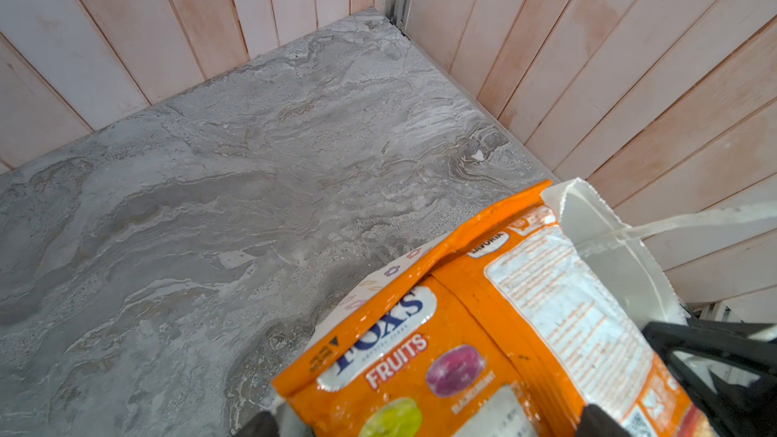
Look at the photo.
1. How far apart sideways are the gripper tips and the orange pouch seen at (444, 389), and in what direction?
Around 0.2 inches right.
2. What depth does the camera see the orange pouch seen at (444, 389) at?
About 3.8 inches.
